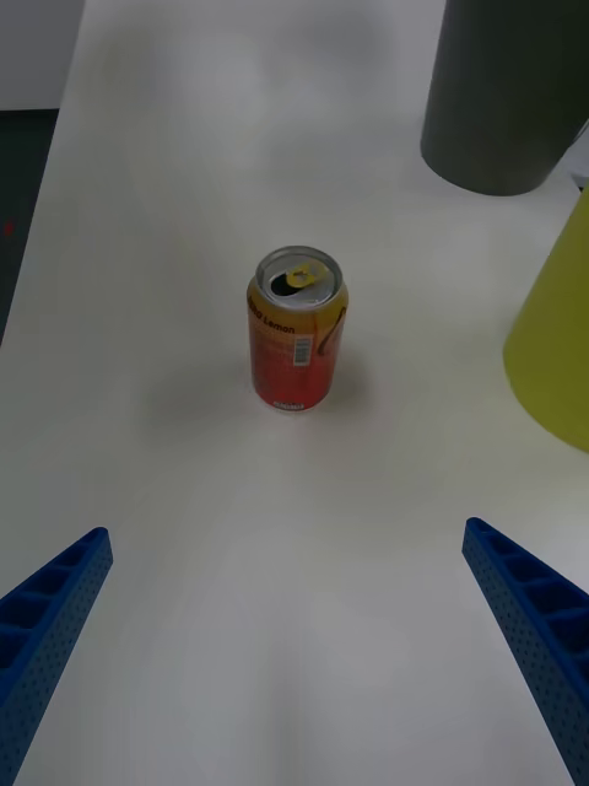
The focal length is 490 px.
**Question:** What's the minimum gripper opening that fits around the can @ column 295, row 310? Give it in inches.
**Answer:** 2.4

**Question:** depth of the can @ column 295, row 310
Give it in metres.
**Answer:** 0.287

